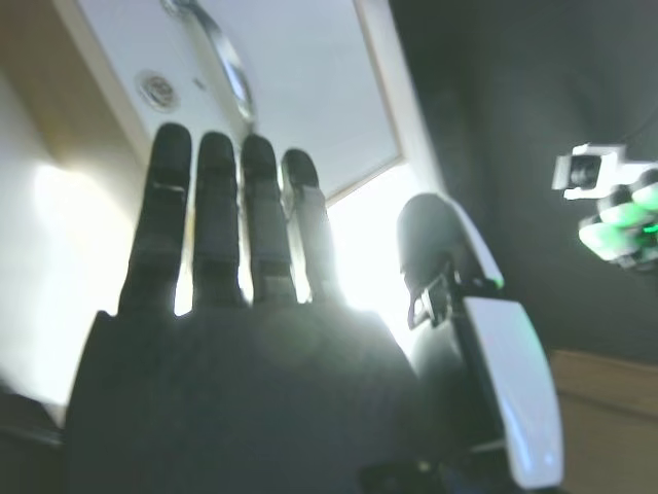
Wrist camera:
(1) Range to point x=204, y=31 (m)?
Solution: It's 0.233m away.
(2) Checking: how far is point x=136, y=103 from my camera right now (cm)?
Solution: Around 21.3cm.
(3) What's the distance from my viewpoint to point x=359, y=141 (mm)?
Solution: It's roughly 386mm from the lens.
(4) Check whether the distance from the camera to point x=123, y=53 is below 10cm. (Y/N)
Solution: N.
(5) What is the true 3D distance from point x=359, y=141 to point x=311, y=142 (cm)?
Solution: About 8.0cm.
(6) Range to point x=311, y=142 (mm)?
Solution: 331mm, roughly.
